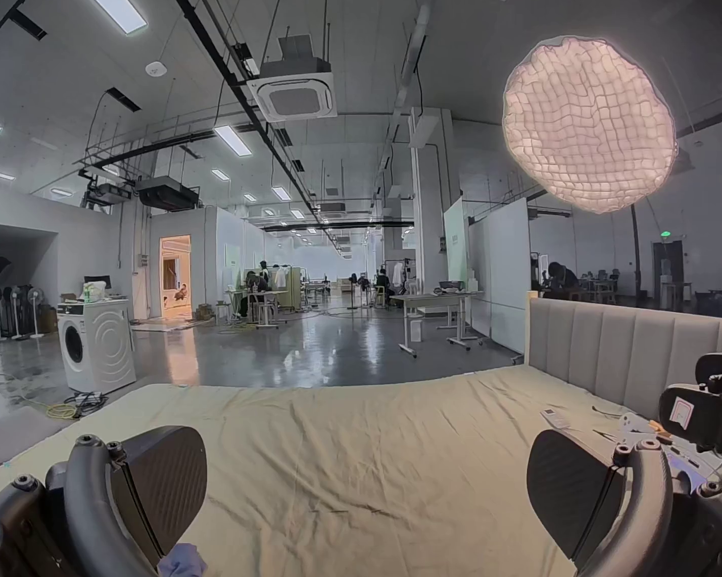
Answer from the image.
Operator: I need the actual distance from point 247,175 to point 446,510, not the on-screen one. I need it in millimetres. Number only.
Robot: 8373
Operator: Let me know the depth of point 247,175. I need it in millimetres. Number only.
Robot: 7244
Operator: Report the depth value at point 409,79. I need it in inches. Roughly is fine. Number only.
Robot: 162
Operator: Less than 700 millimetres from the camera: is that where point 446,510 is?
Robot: Yes.
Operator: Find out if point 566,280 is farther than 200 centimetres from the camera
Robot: Yes.
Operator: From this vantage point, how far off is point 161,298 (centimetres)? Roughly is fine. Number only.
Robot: 640
